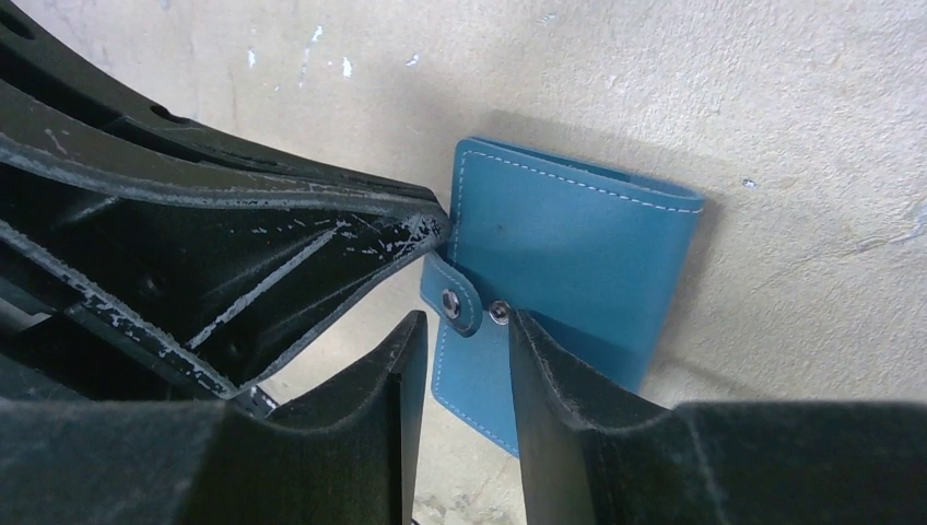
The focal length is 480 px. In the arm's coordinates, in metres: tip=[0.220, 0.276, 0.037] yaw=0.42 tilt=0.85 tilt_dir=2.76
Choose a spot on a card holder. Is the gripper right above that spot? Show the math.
Card holder: pixel (564, 251)
Spot straight below the gripper: (483, 310)
Offset right in the picture ≈ 0.025 m
Offset up in the picture ≈ 0.024 m
Picture right, in the arm's axes = (cos(yaw), sin(yaw)) = (cos(0.42), sin(0.42)) = (0.913, 0.408)
Picture up, in the arm's axes = (-sin(yaw), cos(yaw)) = (-0.408, 0.913)
Move = offset right * picture right + offset up * picture up = 0.025 * (0.913, 0.408) + 0.024 * (-0.408, 0.913) = (0.013, 0.032) m
New position = tip + move = (0.220, 0.276) + (0.013, 0.032) = (0.233, 0.308) m
Distance to move = sqrt(0.013^2 + 0.032^2) = 0.035 m
Lined up (within 0.02 m)? 0.035 >= 0.02, so no
